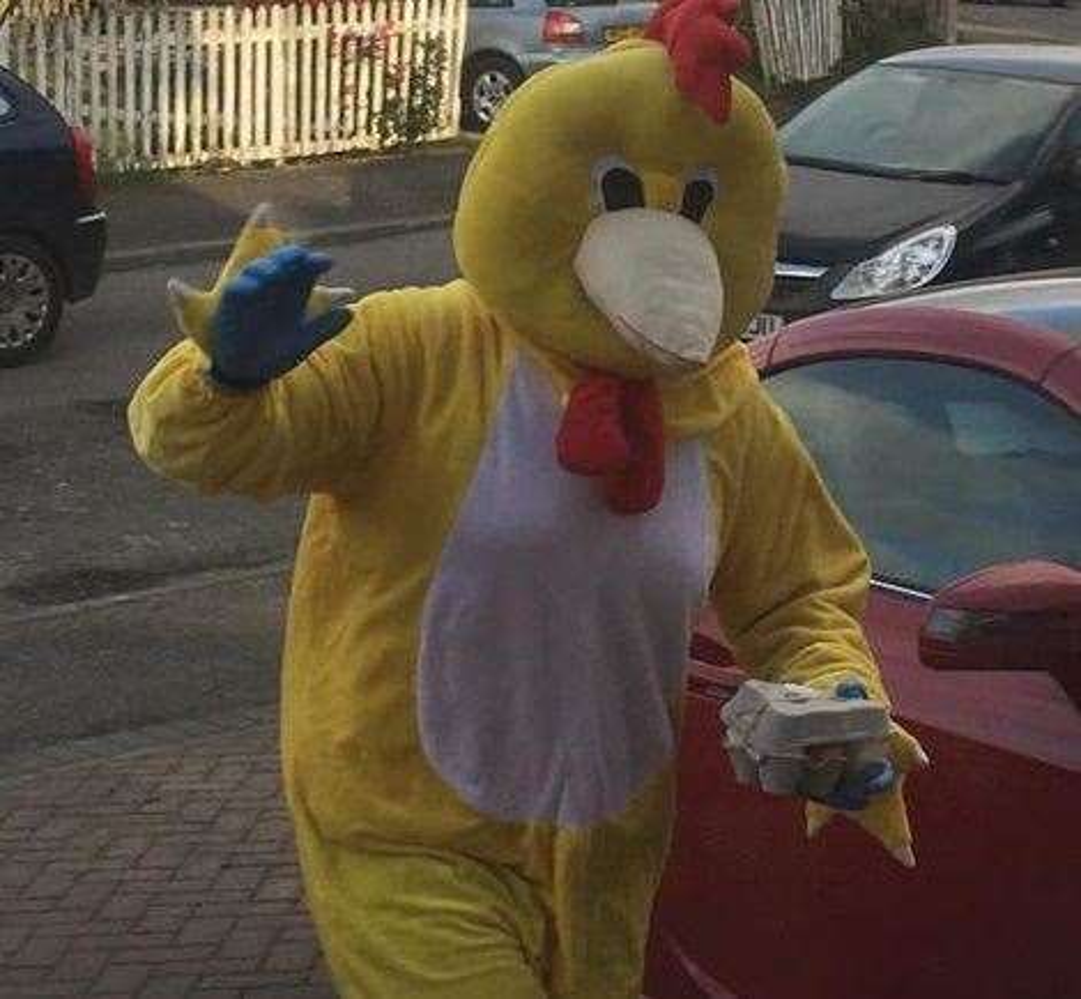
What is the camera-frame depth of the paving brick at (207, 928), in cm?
603.1
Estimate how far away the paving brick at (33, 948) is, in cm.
591.4
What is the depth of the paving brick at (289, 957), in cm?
587.9
